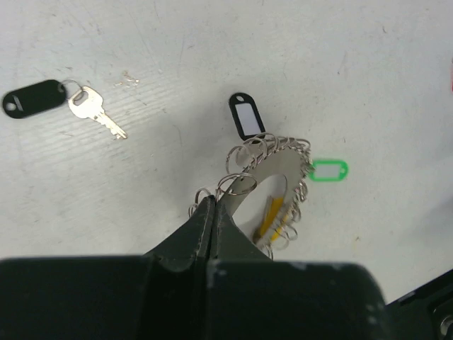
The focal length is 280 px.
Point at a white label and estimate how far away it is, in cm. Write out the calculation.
Pixel: (246, 117)
Opposite edges: (241, 103), (253, 134)
Apparent span = sqrt((253 - 241)**2 + (134 - 103)**2) = 33 px
Physical span ~ 3.0 cm
Distance from the camera = focal length * physical span / apparent span = 280 * 3.0 / 33 = 25.5 cm
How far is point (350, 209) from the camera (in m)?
0.307
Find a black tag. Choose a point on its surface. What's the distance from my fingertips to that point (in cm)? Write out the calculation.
Where the fingertips would meet: pixel (215, 205), depth ~ 14.9 cm
Black tag: pixel (35, 99), depth ~ 21.8 cm
Ahead = object depth - fingertip depth = 21.8 - 14.9 = 6.9 cm
Right of the fingertips ~ -14.5 cm
Down from the fingertips ~ -7.5 cm
Straight-line distance = sqrt(ahead**2 + right**2 + down**2) = sqrt(6.9**2 + (-14.5)**2 + (-7.5)**2) = 17.7 cm
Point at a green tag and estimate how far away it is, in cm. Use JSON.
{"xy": [329, 171], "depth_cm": 29.2}
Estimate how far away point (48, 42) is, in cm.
21.5
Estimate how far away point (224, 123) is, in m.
0.258
